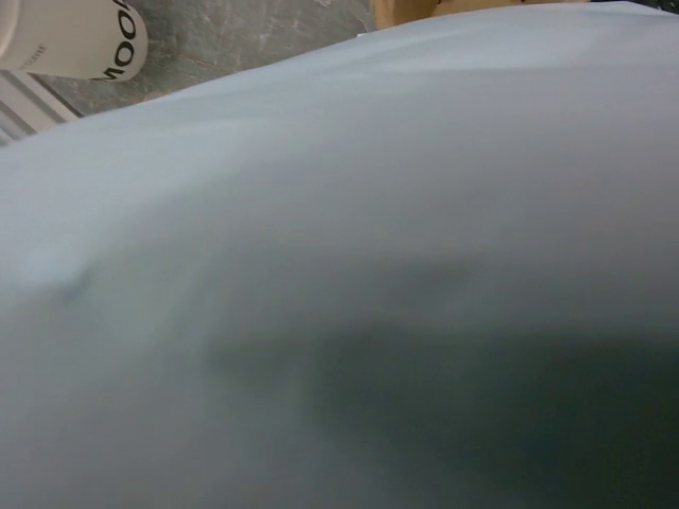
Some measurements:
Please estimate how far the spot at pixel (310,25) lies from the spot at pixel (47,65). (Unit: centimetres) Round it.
About 17 cm

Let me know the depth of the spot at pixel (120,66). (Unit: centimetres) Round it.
About 31 cm

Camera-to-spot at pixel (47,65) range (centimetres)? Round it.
About 27 cm

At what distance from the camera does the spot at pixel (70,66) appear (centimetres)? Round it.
About 28 cm

